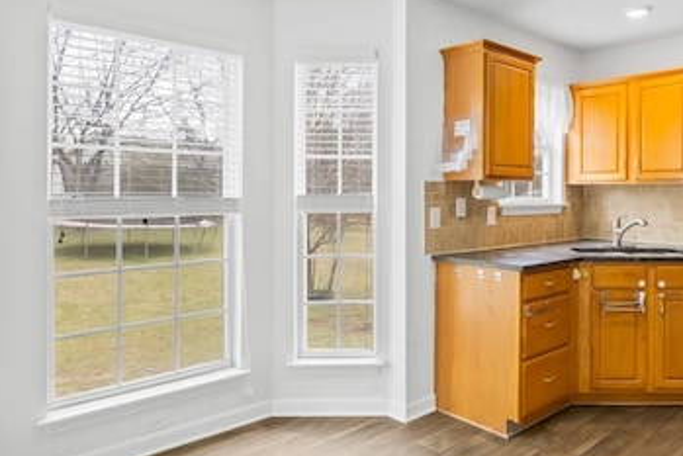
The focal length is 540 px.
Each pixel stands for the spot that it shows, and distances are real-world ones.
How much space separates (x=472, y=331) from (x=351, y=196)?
110 cm

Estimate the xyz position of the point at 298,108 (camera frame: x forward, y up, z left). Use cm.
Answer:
(335, 73, 23)

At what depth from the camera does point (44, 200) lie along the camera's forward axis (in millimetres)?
2745

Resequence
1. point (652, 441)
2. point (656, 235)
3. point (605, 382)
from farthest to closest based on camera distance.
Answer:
point (656, 235)
point (605, 382)
point (652, 441)

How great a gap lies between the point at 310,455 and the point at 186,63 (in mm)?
2188

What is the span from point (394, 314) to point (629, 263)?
154 cm

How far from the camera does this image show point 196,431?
3178 mm

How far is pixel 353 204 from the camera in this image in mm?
3335

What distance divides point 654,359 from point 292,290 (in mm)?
2332

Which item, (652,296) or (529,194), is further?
(529,194)

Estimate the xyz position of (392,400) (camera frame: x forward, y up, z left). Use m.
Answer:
(3.33, -1.05, -0.34)

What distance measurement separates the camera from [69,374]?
2929 millimetres

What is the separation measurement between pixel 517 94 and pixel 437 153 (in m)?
0.65

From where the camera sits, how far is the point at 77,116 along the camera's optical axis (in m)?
2.83

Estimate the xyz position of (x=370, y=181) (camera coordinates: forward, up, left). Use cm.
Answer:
(336, 30, -21)

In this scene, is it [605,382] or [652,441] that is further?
[605,382]

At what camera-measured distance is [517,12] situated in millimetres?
3489

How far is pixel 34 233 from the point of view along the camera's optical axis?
2.73m

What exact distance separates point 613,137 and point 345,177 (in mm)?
2140

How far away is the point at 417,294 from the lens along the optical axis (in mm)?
3280

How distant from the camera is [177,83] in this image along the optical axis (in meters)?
3.05

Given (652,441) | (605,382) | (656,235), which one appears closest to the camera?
(652,441)

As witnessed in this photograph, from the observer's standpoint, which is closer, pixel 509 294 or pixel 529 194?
pixel 509 294
